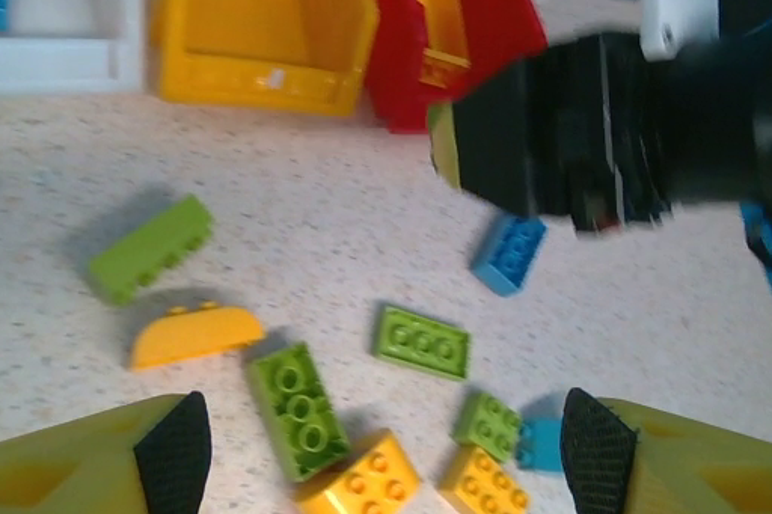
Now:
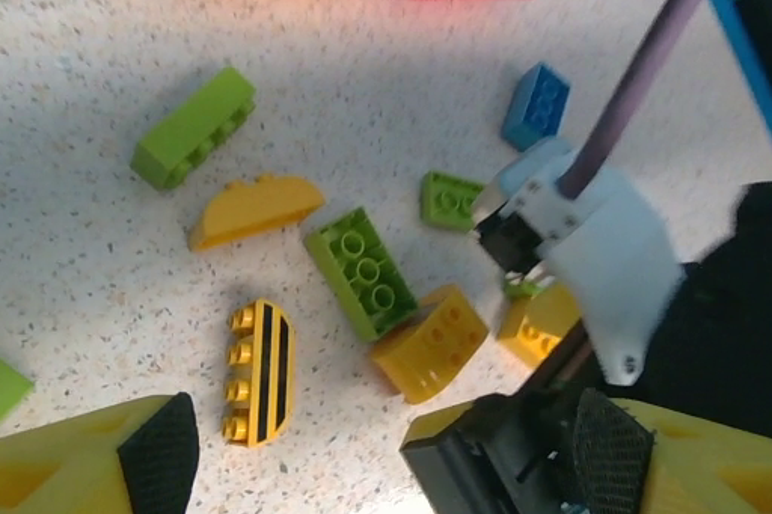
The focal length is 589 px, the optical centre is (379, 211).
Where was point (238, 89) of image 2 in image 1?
[196, 217]
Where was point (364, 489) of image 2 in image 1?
out of view
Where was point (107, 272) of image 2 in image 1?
[38, 385]
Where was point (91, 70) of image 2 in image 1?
[64, 185]
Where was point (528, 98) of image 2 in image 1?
[501, 238]
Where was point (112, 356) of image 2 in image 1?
hidden
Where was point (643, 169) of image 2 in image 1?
[622, 315]
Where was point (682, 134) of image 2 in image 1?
[669, 281]
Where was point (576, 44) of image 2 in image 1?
hidden
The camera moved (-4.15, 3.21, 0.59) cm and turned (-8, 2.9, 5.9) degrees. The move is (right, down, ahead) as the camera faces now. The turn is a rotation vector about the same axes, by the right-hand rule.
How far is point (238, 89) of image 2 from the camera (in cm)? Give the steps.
Same point in image 1: (196, 217)
Lens distortion: small
With the camera's turn undone = (196, 217) rotated by (8, -2.9, -5.9) degrees = (159, 155)
Disparity in x = 159 - 238 = -79 px
Pixels from centre = 159 - 379 = -220 px
Depth = (focal length * move right - pixels from centre * move ahead) / disparity = (589 * (-4.15) - (-220) * 0.59) / (-79) = (-2444.35 - (-129.8)) / (-79) = -2314.55 / (-79) = 29.3 cm
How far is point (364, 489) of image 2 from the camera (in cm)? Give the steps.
Same point in image 1: out of view, so can't triangulate
Estimated depth ~ 29.4 cm
